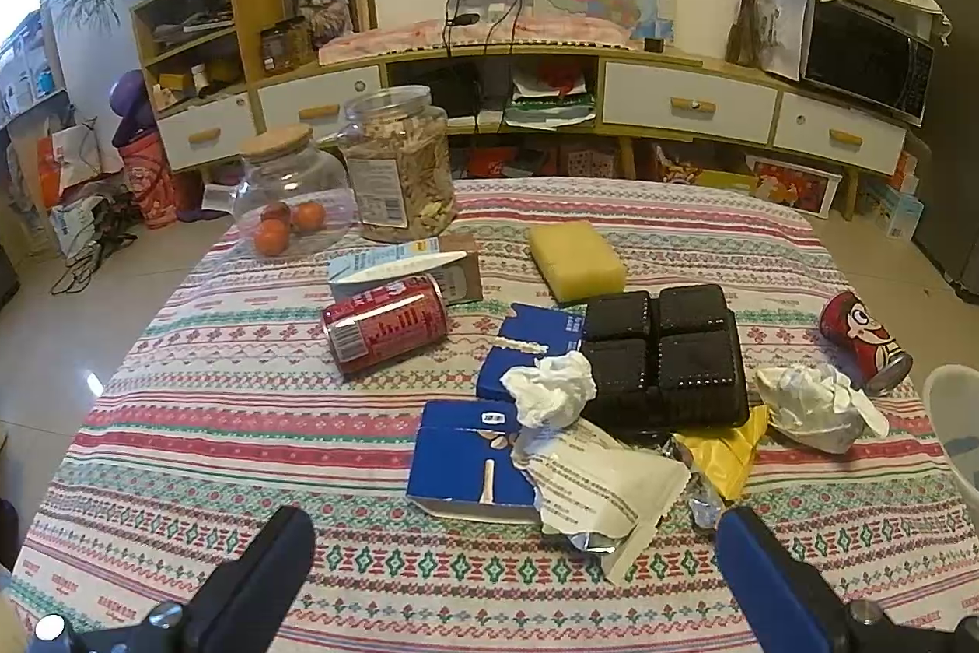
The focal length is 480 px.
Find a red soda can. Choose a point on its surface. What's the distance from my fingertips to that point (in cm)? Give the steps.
Where the fingertips would meet: at (512, 501), depth ≈ 13.1 cm
Red soda can: at (398, 317), depth ≈ 31.6 cm
Ahead = object depth - fingertip depth = 31.6 - 13.1 = 18.5 cm
Right of the fingertips ≈ -7.8 cm
Down from the fingertips ≈ -7.5 cm
Distance = √(ahead² + right² + down²) = √(18.5² + (-7.8)² + (-7.5)²) = 21.4 cm
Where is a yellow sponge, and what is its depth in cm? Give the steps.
Pixel: (575, 258)
Opposite edges: (538, 267), (614, 251)
Span in the image = √((614 - 538)² + (267 - 251)²) = 78 px
Physical span ≈ 6.6 cm
Depth = focal length × physical span / span in the image = 480 × 6.6 / 78 = 40.6 cm
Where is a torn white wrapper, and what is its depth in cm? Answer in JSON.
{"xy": [592, 486], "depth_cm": 23.7}
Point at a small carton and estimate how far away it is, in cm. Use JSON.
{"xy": [449, 258], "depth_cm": 34.9}
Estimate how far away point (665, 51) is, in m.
0.981
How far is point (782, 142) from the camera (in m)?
1.036
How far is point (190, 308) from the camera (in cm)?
41.3
